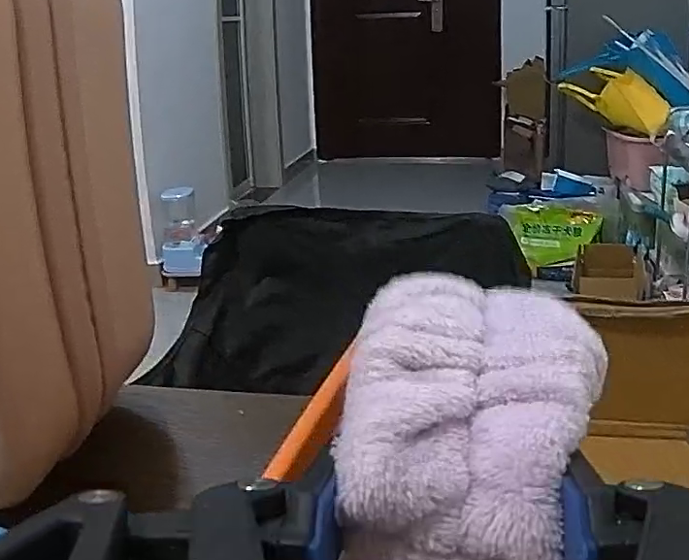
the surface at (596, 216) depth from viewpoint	2.33 metres.
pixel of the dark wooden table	(206, 423)
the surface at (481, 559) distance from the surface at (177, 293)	2.60 metres.
